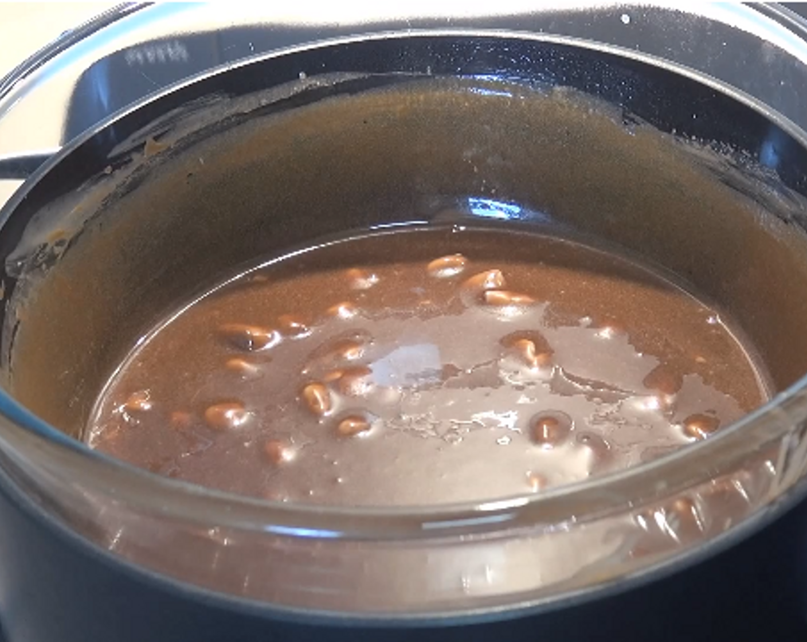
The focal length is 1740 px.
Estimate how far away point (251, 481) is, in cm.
42.0
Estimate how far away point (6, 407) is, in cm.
34.5
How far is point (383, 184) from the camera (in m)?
0.518
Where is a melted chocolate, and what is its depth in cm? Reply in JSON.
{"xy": [427, 373], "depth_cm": 44.9}
